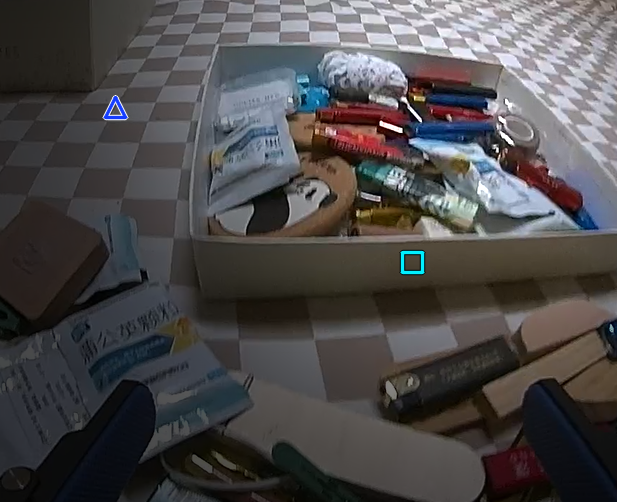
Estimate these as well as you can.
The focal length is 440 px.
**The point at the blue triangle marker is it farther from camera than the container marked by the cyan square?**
yes

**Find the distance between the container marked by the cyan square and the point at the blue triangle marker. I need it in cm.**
They're about 32.0 cm apart.

